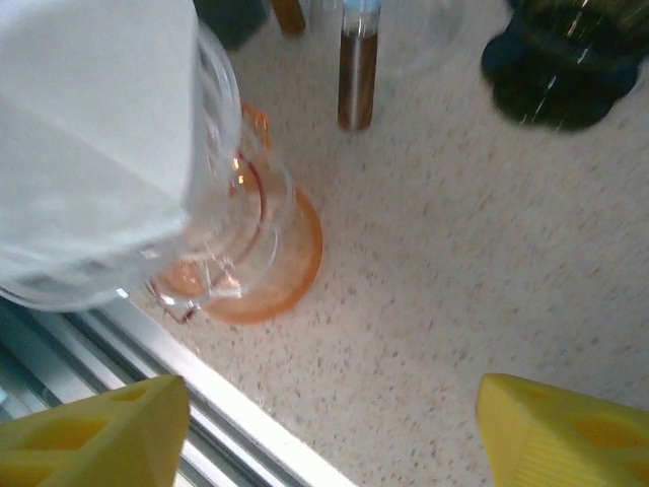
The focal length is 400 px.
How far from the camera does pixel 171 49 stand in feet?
0.331

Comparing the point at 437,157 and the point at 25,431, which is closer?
the point at 25,431

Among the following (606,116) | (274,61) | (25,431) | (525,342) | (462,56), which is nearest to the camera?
(25,431)

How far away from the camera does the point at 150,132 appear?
101 mm

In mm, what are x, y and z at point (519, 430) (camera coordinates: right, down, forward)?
(36, 34, 74)

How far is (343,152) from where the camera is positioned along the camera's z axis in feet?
0.950

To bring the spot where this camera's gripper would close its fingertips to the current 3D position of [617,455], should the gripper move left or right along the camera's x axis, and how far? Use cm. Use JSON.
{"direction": "right", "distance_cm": 4.2}

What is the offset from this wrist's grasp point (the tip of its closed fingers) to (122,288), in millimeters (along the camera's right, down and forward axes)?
(-59, -23, 18)

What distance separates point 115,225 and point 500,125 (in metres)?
0.259

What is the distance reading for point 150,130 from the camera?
0.101 metres

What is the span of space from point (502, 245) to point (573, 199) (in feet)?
0.180

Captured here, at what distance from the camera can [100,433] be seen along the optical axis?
6.5 cm

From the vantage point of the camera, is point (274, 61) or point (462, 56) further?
point (274, 61)

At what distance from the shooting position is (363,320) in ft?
0.855

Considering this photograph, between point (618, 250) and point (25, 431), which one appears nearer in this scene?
point (25, 431)

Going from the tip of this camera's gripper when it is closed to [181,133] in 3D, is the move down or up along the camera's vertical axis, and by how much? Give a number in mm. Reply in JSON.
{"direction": "up", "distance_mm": 64}

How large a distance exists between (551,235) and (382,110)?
14.4 centimetres

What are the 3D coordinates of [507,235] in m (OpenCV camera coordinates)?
(0.118, -0.008, 0.257)

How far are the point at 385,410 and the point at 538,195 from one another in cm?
17.1

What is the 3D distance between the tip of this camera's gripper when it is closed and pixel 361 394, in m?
0.169

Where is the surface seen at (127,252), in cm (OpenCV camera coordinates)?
(-5.3, 0.1, 10.5)

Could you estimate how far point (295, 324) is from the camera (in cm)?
26.8

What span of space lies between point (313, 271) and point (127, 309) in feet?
0.468

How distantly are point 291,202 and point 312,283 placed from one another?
0.061 meters

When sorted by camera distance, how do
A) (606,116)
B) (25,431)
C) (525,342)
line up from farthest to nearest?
(606,116) > (525,342) > (25,431)

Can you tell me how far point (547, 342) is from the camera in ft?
0.785

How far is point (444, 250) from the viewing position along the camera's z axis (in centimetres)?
26.2
